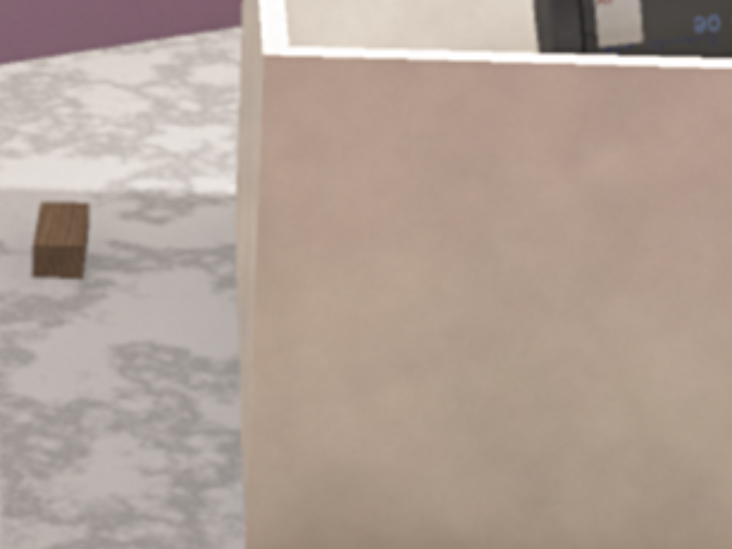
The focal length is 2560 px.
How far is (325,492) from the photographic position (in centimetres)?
106.6

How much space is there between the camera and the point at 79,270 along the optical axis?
1348 mm

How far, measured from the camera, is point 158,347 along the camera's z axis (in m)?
1.273

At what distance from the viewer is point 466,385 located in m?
1.052

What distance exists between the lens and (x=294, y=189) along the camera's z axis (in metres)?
1.015

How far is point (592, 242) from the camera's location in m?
1.031

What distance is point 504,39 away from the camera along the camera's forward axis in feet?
4.611

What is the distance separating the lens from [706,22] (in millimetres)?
1143

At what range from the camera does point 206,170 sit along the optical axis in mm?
1518
